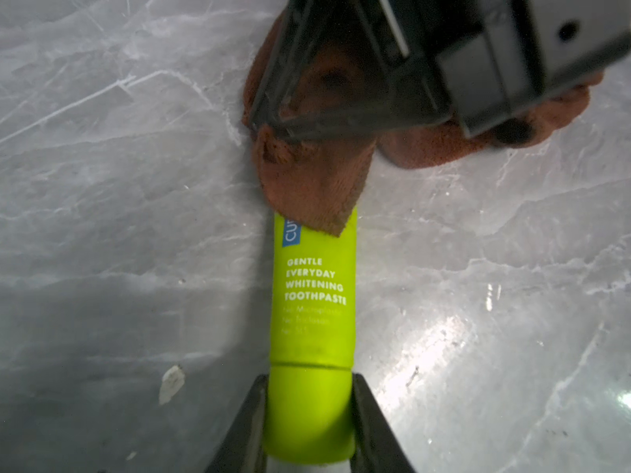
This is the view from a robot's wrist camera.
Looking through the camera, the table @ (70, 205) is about twelve centimetres away.
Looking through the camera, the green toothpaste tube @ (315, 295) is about nine centimetres away.
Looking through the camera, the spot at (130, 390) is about ten centimetres away.
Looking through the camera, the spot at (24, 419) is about ten centimetres away.
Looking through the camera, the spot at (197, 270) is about twelve centimetres away.
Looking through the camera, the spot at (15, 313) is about eleven centimetres away.
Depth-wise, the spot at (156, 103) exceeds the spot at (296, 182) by two centimetres.
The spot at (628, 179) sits sixteen centimetres from the camera.
